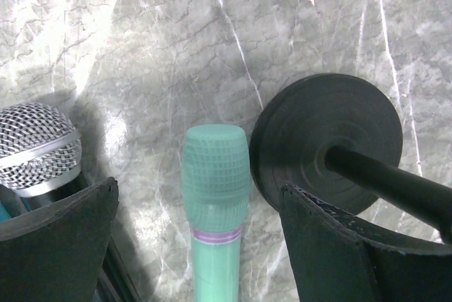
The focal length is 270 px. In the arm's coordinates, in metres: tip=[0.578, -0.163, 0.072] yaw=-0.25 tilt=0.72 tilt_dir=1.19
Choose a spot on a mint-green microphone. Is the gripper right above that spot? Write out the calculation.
Mint-green microphone: pixel (215, 189)
Spot straight below the gripper: (197, 181)
Error right in the picture ≈ 0.010 m
Error up in the picture ≈ -0.006 m
Picture right, in the arm's axes = (cos(yaw), sin(yaw)) = (cos(-0.25), sin(-0.25)) = (0.969, -0.247)
Picture up, in the arm's axes = (-sin(yaw), cos(yaw)) = (0.247, 0.969)
Move = error right × picture right + error up × picture up = 0.010 × (0.969, -0.247) + (-0.006) × (0.247, 0.969) = (0.008, -0.008) m
New position = tip + move = (0.578, -0.163) + (0.008, -0.008) = (0.586, -0.171) m
Length of the move = √(0.008² + (-0.008)²) = 0.011 m
Lined up (within 0.02 m)? 0.011 < 0.02, so yes
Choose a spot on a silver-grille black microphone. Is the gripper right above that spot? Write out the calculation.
Silver-grille black microphone: pixel (29, 154)
Spot straight below the gripper: (197, 181)
Error right in the picture ≈ -0.089 m
Error up in the picture ≈ 0.018 m
Picture right, in the arm's axes = (cos(yaw), sin(yaw)) = (cos(-0.25), sin(-0.25)) = (0.969, -0.247)
Picture up, in the arm's axes = (-sin(yaw), cos(yaw)) = (0.247, 0.969)
Move = error right × picture right + error up × picture up = -0.089 × (0.969, -0.247) + 0.018 × (0.247, 0.969) = (-0.082, 0.039) m
New position = tip + move = (0.578, -0.163) + (-0.082, 0.039) = (0.496, -0.124) m
Length of the move = √((-0.082)² + 0.039²) = 0.091 m
Lined up (within 0.02 m)? 0.091 ≥ 0.02, so no
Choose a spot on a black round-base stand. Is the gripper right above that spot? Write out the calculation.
Black round-base stand: pixel (328, 139)
Spot straight below the gripper: (197, 181)
Error right in the picture ≈ 0.086 m
Error up in the picture ≈ 0.021 m
Picture right, in the arm's axes = (cos(yaw), sin(yaw)) = (cos(-0.25), sin(-0.25)) = (0.969, -0.247)
Picture up, in the arm's axes = (-sin(yaw), cos(yaw)) = (0.247, 0.969)
Move = error right × picture right + error up × picture up = 0.086 × (0.969, -0.247) + 0.021 × (0.247, 0.969) = (0.089, -0.001) m
New position = tip + move = (0.578, -0.163) + (0.089, -0.001) = (0.667, -0.164) m
Length of the move = √(0.089² + (-0.001)²) = 0.089 m
Lined up (within 0.02 m)? 0.089 ≥ 0.02, so no
